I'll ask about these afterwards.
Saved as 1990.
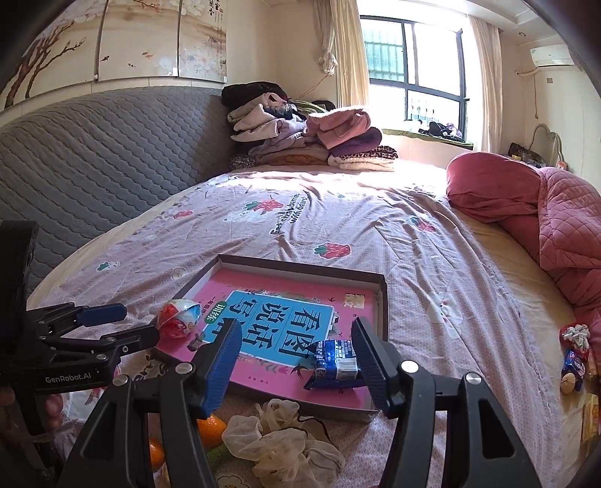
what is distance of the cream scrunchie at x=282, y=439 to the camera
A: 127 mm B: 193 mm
A

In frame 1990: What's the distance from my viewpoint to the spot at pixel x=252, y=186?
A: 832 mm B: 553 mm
A

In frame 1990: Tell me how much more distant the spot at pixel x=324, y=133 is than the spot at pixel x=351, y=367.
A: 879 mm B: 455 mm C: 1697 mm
A

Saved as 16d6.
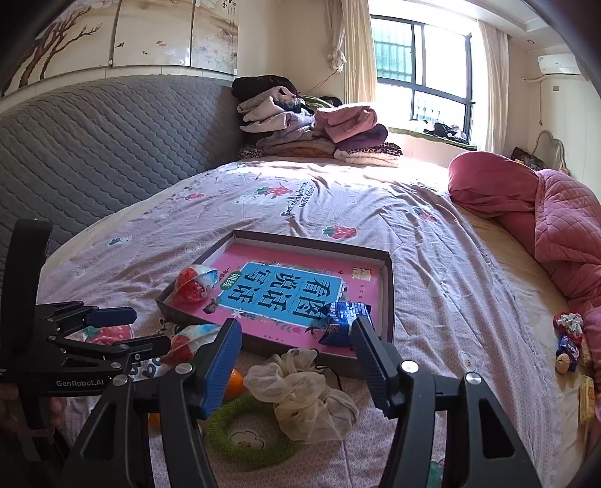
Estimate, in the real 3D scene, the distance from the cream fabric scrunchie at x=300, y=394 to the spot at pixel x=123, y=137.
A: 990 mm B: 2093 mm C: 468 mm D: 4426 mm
A

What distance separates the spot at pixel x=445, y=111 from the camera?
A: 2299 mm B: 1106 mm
A

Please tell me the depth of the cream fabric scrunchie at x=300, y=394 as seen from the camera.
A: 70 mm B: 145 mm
B

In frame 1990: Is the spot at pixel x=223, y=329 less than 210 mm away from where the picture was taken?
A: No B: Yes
B

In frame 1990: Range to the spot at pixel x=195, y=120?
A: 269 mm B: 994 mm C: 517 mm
B

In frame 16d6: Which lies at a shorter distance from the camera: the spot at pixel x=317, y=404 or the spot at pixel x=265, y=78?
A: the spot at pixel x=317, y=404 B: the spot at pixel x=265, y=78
A

